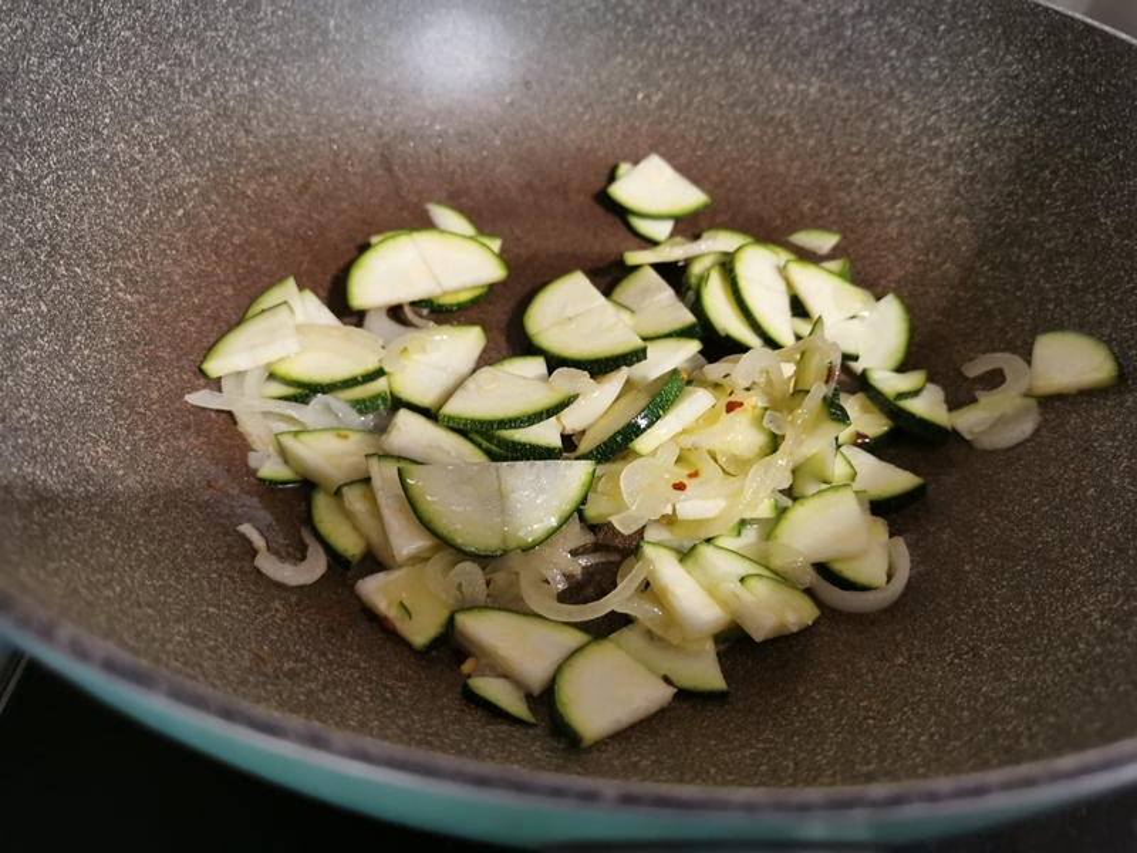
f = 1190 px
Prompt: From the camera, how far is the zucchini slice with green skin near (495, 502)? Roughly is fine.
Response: It's roughly 29 cm from the lens.

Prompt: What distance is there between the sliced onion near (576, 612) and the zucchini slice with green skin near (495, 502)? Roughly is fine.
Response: 3 cm

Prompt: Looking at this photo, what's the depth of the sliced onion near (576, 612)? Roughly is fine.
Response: I'd say 29 cm.

